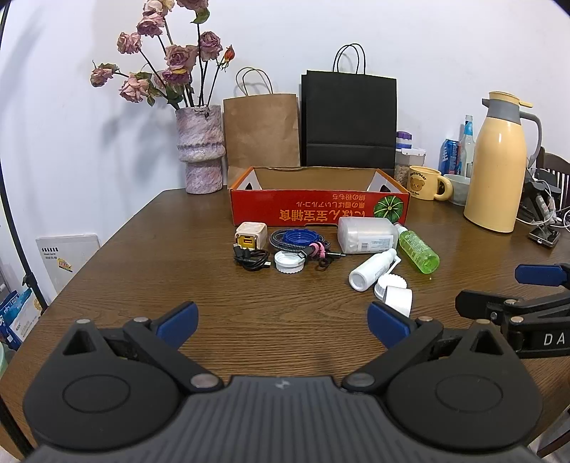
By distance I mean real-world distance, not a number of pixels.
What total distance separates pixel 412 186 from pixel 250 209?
0.46m

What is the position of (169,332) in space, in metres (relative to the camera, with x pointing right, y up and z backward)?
(-0.051, -0.042, -0.105)

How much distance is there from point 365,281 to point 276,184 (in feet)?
1.46

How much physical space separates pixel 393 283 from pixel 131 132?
85.0 centimetres

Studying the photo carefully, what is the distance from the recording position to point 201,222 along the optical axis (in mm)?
523

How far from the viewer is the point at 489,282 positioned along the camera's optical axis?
11.94 inches

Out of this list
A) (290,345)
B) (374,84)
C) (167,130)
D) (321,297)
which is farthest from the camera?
(167,130)

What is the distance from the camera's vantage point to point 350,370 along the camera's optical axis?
208mm

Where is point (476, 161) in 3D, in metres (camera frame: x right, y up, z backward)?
(0.438, 0.174, -0.470)

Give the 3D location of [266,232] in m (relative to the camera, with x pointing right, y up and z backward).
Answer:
(-0.027, 0.009, -0.423)

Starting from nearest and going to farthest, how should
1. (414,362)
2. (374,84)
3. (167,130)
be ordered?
(414,362)
(374,84)
(167,130)

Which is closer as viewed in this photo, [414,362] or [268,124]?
[414,362]

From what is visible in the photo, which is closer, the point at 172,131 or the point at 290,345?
the point at 290,345

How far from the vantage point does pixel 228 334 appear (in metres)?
0.25

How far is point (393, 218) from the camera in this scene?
1.537 ft

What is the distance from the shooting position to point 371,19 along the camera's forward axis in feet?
1.94

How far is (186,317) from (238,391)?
80mm

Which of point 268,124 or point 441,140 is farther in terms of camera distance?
point 441,140

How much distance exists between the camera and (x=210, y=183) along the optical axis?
0.70 metres

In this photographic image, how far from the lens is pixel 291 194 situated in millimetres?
459

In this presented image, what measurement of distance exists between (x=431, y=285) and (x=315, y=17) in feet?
2.58

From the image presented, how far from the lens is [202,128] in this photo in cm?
61.8

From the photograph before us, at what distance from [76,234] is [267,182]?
833 mm
